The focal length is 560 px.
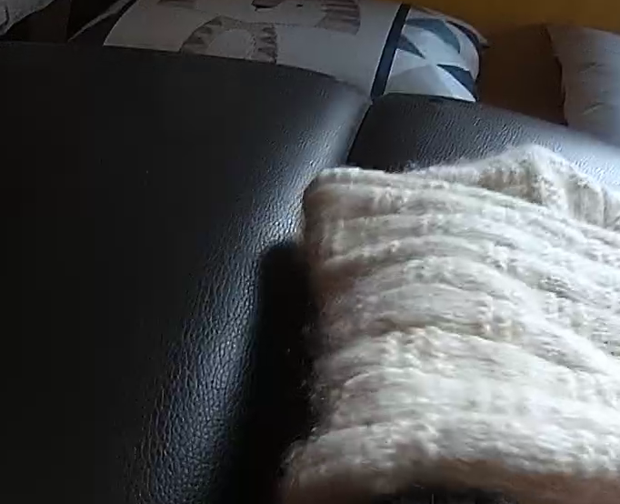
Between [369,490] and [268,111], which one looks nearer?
[369,490]

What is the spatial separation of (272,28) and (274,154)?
0.384m

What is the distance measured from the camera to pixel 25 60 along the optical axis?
1.130ft

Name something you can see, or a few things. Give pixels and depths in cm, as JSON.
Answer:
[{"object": "triangle-patterned cushion", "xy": [281, 24], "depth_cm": 60.5}]

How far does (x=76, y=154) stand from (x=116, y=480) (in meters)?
0.172

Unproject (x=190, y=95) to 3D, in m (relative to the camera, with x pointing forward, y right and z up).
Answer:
(0.309, -0.070, 0.087)

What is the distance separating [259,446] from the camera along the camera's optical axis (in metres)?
0.161

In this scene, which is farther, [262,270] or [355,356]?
[262,270]

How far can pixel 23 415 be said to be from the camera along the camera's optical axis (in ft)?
0.528

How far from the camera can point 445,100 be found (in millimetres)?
327

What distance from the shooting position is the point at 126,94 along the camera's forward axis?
1.015ft

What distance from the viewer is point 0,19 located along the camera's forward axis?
0.533 metres

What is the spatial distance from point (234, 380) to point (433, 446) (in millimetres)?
91

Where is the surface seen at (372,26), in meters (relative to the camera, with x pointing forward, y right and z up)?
(0.615, 0.063, 0.259)

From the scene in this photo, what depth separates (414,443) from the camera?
0.101 m

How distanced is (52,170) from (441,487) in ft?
0.762

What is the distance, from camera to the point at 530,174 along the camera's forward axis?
196mm

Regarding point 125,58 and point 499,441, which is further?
point 125,58
